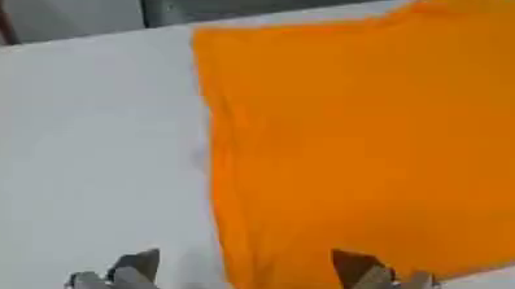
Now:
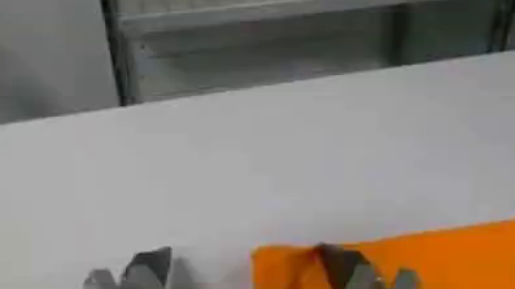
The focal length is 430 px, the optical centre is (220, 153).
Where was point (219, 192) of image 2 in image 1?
[194, 66]
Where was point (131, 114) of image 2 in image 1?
[150, 33]
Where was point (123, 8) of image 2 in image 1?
out of view
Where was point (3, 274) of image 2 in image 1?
[78, 96]
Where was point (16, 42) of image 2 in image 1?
[64, 2]
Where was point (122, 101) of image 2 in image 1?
hidden
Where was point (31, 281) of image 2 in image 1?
[93, 98]
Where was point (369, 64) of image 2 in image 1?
hidden
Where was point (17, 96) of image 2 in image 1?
hidden
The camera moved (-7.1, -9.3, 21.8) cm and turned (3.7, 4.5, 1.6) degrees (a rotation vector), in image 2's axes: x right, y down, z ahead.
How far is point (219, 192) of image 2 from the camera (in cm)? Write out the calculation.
Same point in image 1: (194, 66)
Lens distortion: small
Corrected for the turn = (194, 66) rotated by (-3.7, -4.5, -1.6) degrees = (158, 95)
Disparity in y = 95 - 192 = -97 px
Pixels from centre = 95 - 153 = -58 px
Depth = (focal length * move down - pixels from centre * move ahead) / disparity = (430 * (-9.3) - (-58) * 21.8) / (-97) = (-3999 - (-1264.4)) / (-97) = -2734.6 / (-97) = 28.2 cm
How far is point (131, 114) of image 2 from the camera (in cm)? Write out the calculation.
Same point in image 1: (150, 33)
Lens distortion: small
Corrected for the turn = (150, 33) rotated by (-3.7, -4.5, -1.6) degrees = (113, 63)
Disparity in y = 63 - 114 = -51 px
Pixels from centre = 63 - 153 = -90 px
Depth = (focal length * move down - pixels from centre * move ahead) / disparity = (430 * (-9.3) - (-90) * 21.8) / (-51) = (-3999 - (-1962)) / (-51) = -2037 / (-51) = 39.9 cm
